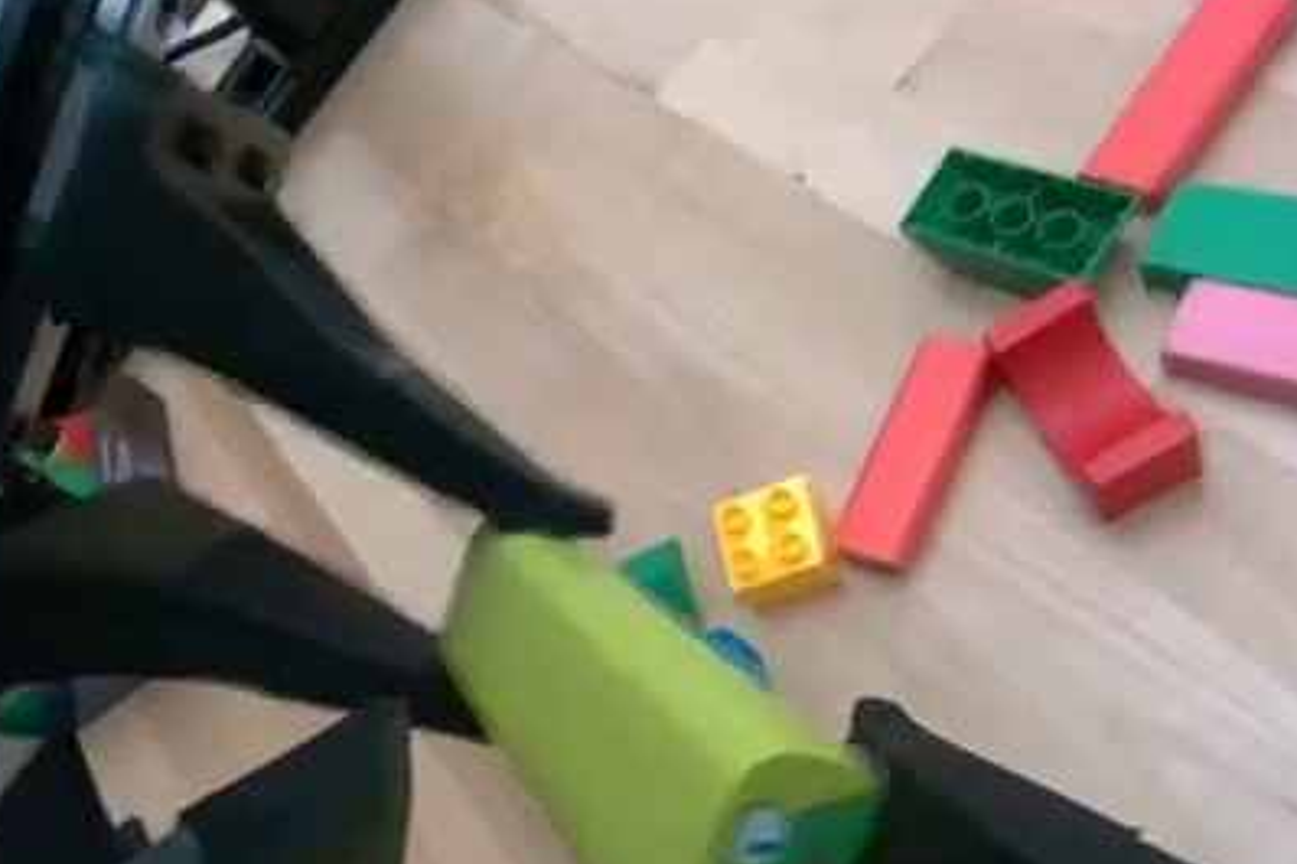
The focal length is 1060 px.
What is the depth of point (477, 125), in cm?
52.2
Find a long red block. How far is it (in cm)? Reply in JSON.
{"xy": [1246, 14], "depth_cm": 31.5}
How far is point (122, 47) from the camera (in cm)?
12.1
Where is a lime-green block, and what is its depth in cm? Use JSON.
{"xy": [708, 806], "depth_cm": 9.1}
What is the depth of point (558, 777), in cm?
11.3
